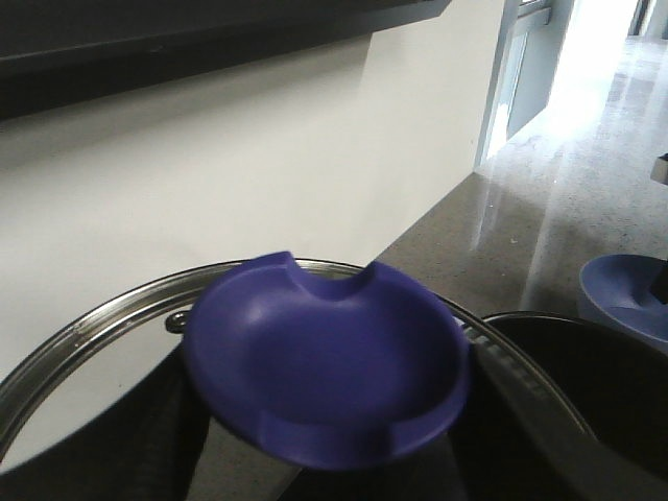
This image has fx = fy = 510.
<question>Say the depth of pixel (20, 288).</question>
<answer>27 centimetres</answer>
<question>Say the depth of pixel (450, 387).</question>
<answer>10 centimetres</answer>
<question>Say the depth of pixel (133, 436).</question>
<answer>7 centimetres</answer>
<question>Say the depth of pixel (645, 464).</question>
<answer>36 centimetres</answer>
